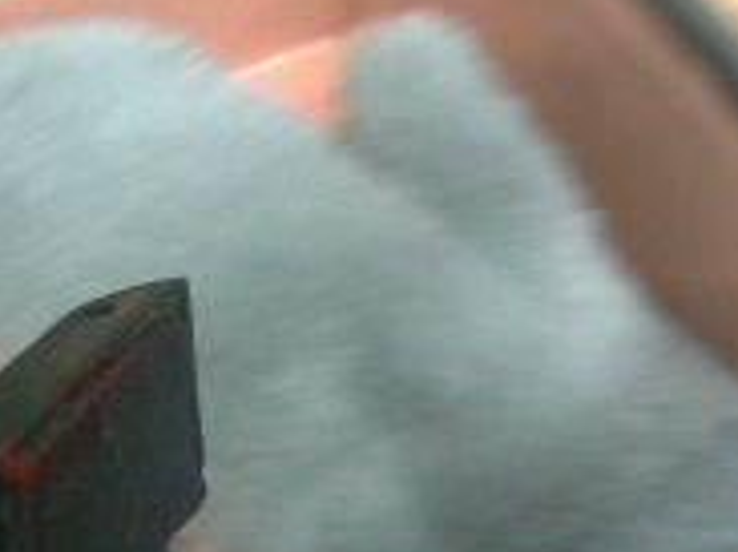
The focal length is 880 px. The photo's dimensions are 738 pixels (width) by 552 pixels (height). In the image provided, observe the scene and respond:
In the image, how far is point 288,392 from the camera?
0.14 meters

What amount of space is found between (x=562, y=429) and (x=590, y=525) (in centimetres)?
1.6

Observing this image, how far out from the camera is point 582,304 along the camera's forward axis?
0.16 m

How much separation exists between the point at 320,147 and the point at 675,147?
0.07 meters

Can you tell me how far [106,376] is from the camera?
7.5 centimetres

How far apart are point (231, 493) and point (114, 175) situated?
0.186ft

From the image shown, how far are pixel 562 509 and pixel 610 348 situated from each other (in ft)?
0.10

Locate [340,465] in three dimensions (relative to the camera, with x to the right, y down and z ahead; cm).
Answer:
(-0.4, 2.9, 13.6)

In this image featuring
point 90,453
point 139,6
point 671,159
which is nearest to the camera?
point 90,453

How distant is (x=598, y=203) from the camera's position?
0.629ft

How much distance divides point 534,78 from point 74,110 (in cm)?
9.6

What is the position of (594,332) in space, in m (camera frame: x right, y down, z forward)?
(0.040, 0.010, 0.151)

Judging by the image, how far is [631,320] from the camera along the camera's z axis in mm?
159

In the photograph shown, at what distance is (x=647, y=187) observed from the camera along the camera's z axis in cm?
17.5

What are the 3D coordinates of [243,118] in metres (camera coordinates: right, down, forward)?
(-0.023, -0.029, 0.167)

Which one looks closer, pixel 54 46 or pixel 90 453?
pixel 90 453

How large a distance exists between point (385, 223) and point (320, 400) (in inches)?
1.36

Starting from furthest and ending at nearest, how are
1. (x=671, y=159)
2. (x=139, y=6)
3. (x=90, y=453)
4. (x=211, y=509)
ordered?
1. (x=139, y=6)
2. (x=671, y=159)
3. (x=211, y=509)
4. (x=90, y=453)

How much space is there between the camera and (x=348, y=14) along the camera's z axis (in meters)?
0.24

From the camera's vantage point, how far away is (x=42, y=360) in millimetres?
77

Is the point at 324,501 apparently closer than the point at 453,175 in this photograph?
Yes

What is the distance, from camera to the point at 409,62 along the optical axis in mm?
179

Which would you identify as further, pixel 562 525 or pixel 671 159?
pixel 671 159
